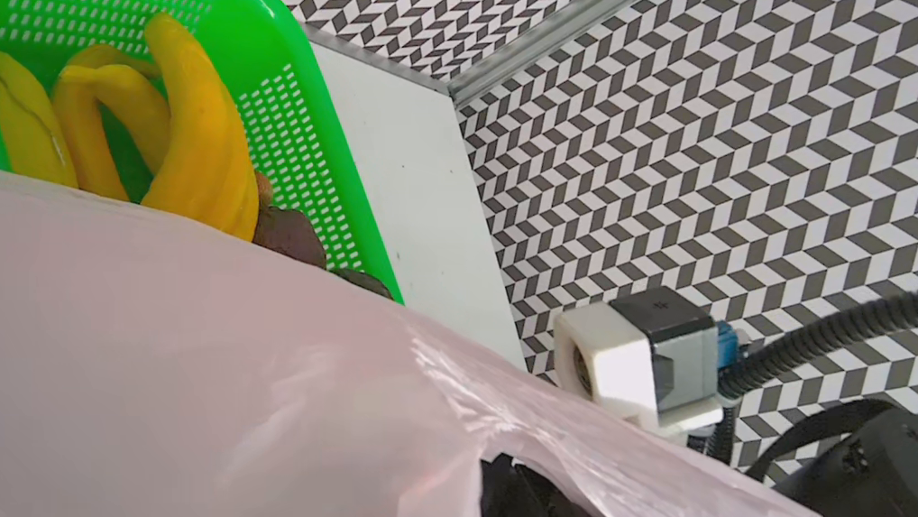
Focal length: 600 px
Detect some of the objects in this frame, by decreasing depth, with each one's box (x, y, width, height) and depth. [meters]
- brown object: [252, 207, 75, 61], 0.446 m
- yellow banana: [65, 64, 106, 108], 0.405 m
- yellow banana: [53, 66, 76, 135], 0.390 m
- yellow banana: [142, 14, 114, 223], 0.359 m

